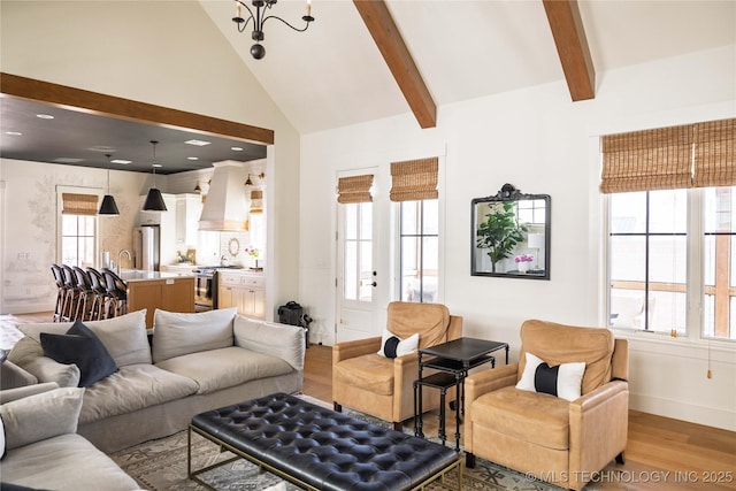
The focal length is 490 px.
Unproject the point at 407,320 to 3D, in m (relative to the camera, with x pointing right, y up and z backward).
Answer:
(0.34, -0.65, -4.27)

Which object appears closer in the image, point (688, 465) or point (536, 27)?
point (688, 465)

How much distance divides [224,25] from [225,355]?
3.78 m

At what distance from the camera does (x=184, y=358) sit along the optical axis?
4027 millimetres

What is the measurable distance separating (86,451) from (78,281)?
607 cm

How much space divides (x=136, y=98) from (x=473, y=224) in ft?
12.0

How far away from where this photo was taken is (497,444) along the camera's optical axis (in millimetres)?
2930

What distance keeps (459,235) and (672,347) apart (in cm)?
213

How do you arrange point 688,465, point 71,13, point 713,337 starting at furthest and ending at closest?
1. point 71,13
2. point 713,337
3. point 688,465

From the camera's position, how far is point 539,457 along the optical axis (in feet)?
8.99

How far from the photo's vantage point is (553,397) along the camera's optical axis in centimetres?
312

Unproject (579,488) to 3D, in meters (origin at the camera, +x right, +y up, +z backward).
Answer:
(1.12, -1.29, -2.62)

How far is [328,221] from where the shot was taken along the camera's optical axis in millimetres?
6473

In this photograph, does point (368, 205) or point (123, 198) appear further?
point (123, 198)

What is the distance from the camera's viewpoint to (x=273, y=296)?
6.48m

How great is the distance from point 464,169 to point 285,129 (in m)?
2.69

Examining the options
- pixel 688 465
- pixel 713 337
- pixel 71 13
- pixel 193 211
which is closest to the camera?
pixel 688 465

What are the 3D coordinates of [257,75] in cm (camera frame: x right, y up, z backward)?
(-139, 212, -615)

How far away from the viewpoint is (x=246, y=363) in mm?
3943

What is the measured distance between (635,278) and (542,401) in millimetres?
1820

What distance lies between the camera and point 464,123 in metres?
5.12

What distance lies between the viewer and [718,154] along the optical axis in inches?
144

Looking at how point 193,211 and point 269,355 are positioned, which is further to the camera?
point 193,211
